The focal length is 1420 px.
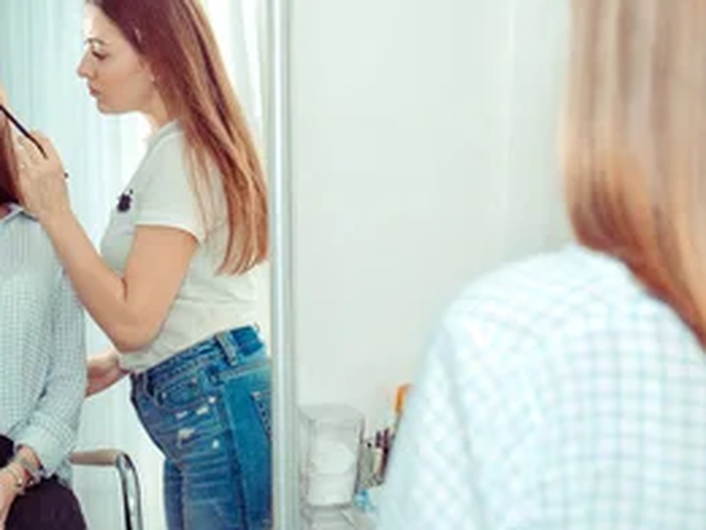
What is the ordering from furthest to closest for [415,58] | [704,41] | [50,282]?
[415,58] → [50,282] → [704,41]

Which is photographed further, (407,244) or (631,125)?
(407,244)

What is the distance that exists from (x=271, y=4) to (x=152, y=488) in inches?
23.5

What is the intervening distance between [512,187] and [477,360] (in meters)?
1.30

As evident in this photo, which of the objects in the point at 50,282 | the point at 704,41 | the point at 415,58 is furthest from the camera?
the point at 415,58

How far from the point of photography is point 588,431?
0.70m

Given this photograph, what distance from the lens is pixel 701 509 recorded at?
0.71 m

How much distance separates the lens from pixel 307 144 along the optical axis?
1.84 metres

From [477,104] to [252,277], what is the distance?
0.43 m

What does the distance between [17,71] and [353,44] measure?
19.3 inches

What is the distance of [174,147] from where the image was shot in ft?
5.38

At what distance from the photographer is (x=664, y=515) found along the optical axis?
0.70m

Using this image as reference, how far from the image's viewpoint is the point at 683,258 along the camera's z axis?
0.67 metres

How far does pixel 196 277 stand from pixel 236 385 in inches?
5.6

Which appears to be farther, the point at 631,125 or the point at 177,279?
the point at 177,279

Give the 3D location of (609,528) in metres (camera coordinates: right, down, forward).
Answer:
(0.12, 0.13, 0.70)

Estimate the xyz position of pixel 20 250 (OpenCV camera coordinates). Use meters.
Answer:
(-0.37, -0.02, 1.56)

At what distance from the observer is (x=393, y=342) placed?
1.93 metres

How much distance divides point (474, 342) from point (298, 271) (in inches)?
45.3

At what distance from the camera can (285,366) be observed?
174 cm

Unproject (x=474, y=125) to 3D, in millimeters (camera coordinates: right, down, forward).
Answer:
(163, -189, 1958)

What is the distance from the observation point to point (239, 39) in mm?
1692
